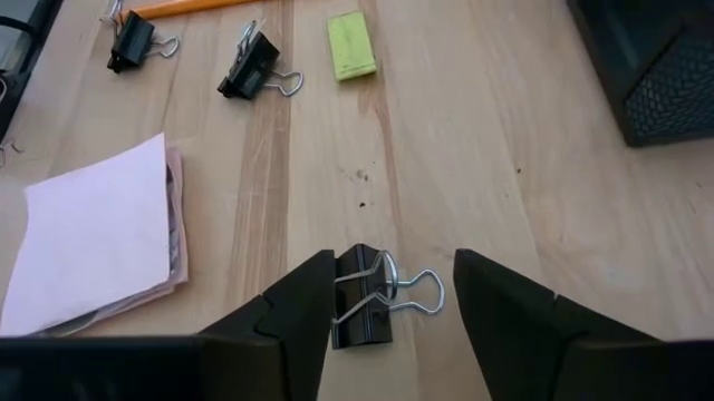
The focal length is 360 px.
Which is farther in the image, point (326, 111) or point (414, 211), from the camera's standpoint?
point (326, 111)

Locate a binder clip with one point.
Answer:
(366, 294)

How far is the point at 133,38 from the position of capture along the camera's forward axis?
215 mm

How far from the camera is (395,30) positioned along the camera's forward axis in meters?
0.186

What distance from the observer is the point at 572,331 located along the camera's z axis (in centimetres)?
5.8

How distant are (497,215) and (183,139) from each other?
0.156m

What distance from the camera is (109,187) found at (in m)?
0.168

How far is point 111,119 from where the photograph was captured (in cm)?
20.5

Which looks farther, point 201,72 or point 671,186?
point 201,72

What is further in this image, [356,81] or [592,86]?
[356,81]

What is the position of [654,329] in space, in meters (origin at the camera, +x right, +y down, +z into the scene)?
(0.094, 0.040, 0.114)

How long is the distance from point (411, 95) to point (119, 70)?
7.09 inches

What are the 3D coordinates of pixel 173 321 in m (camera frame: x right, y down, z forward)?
(-0.076, 0.049, 0.148)

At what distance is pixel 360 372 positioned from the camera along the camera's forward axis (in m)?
0.126

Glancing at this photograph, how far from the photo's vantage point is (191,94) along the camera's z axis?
19.9 centimetres

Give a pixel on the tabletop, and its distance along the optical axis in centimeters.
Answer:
[480, 167], 14.7 centimeters

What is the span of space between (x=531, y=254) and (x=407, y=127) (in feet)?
0.240

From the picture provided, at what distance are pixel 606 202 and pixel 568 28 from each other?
0.285 feet

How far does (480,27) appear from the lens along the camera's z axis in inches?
6.91
